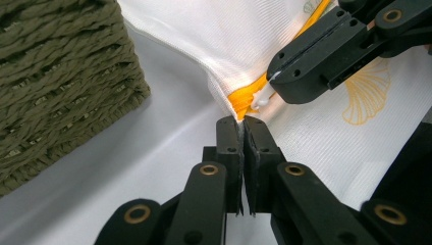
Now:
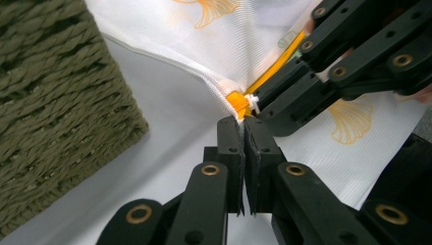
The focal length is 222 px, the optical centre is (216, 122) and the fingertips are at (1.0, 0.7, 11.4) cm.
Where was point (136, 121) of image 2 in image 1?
[137, 83]
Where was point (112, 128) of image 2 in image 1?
[109, 89]
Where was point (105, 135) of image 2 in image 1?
[101, 96]
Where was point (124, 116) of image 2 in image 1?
[124, 75]
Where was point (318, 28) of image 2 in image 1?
out of view
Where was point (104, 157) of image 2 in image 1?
[100, 123]
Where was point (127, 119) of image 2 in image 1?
[127, 80]
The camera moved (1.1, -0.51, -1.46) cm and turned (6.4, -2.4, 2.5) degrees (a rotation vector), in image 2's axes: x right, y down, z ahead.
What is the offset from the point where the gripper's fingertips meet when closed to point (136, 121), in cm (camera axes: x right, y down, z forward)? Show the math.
In image 1: (137, 83)
Lens distortion: small
With the camera's turn undone = (137, 83) rotated by (-6.4, 2.4, -2.5) degrees = (147, 112)
Disparity in x = 147 - 136 = 11 px
Pixels from centre = 147 - 216 = -69 px
Depth = (focal length × move right - pixels from centre × move ahead) / disparity = (222 × 1.1 - (-69) × (-1.46)) / 11 = (244.2 - 100.74) / 11 = 143.46 / 11 = 13.0 cm
Right of the camera = (x - centre x) × depth / focal length = (136 - 216) × 13.0 / 222 = -4.7 cm
Down from the camera = (y - centre y) × depth / focal length = (121 - 122) × 13.0 / 222 = -0.1 cm
Offset = (right, down, depth) - fingertips = (-4.7, -0.1, 13.0) - (1.0, 0.7, 11.4) = (-5.7, -0.8, 1.6) cm
Is that point where the fingertips would close? no
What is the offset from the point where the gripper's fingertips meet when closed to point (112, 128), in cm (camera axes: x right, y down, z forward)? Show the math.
In image 1: (109, 89)
Lens distortion: small
With the camera's turn undone = (109, 89) rotated by (-6.4, 2.4, -2.5) degrees = (120, 119)
Disparity in y = 119 - 128 = -9 px, too small to triangulate
Estimated depth ≈ 12.1 cm
Right of the camera = (x - centre x) × depth / focal length = (112 - 216) × 12.1 / 222 = -5.7 cm
Down from the camera = (y - centre y) × depth / focal length = (128 - 122) × 12.1 / 222 = 0.3 cm
Offset = (right, down, depth) - fingertips = (-5.7, 0.3, 12.1) - (1.0, 0.7, 11.4) = (-6.7, -0.4, 0.7) cm
Is that point where the fingertips would close? no
